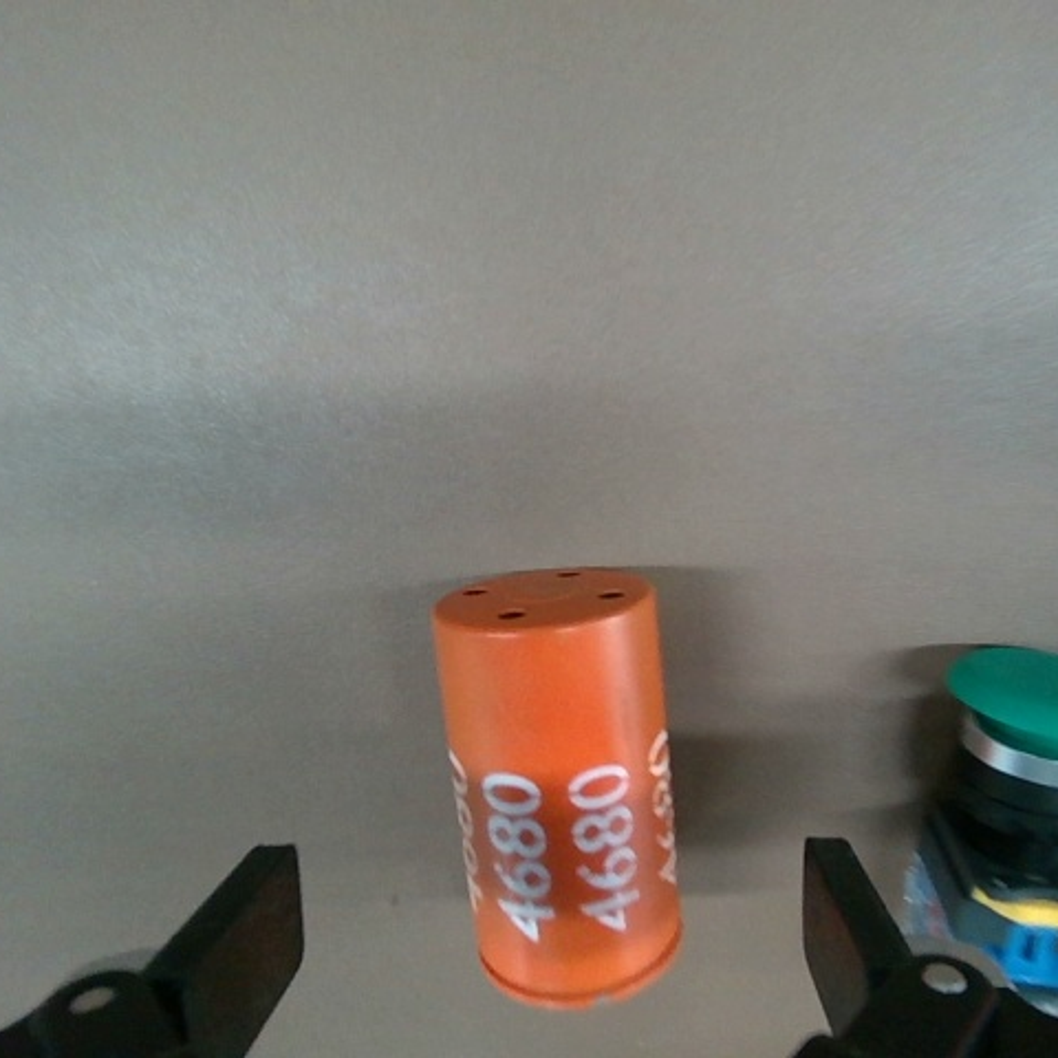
Measured horizontally, which is nearer the right border of the photo: the green-capped button at column 1056, row 706 or the orange cylinder at column 547, row 651? Format: JSON
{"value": "the green-capped button"}

At the same distance, could all of the orange cylinder at column 547, row 651 be captured in a frame sized to just contain the green-capped button at column 1056, row 706? Format: JSON
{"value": "no"}

If you removed whichever of the orange cylinder at column 547, row 651 or the green-capped button at column 1056, row 706 is further left in the image, which would remain? Format: JSON
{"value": "the green-capped button"}

If a gripper is opened to exactly fit the orange cylinder at column 547, row 651 and then used on the green-capped button at column 1056, row 706, would the opening be too narrow or too wide? Format: JSON
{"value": "too wide"}

